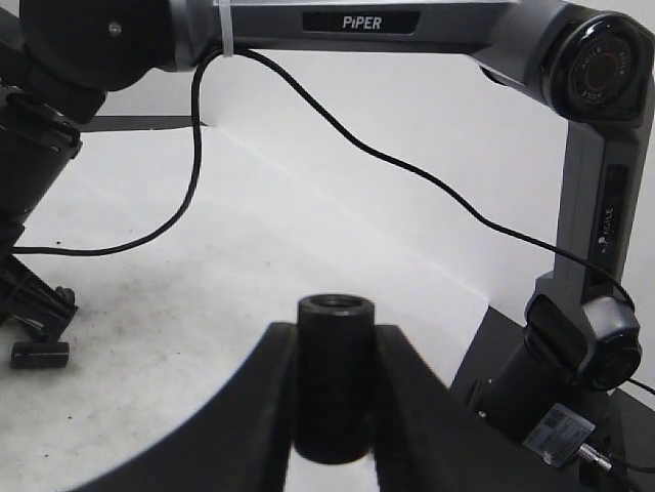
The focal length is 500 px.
What is the distance between the camera and the black sleeve near (337, 374)? A rough figure will do.
Answer: 4 inches.
If I'm looking through this camera, how far away is pixel (233, 277)? A rough figure will do.
Answer: 22 inches.
Need depth of pixel (394, 148) from the camera. A rough figure will do.
Answer: 31 inches.
Check which of pixel (405, 40) and pixel (229, 251) is farther from the camera.
Answer: Pixel (229, 251).
How far are the black sleeve near (337, 374) and pixel (143, 476) from each other? A rough figure will do.
Answer: 2 inches.
Can you tell how far pixel (575, 164) is from the camera? A rough figure will do.
Answer: 16 inches.
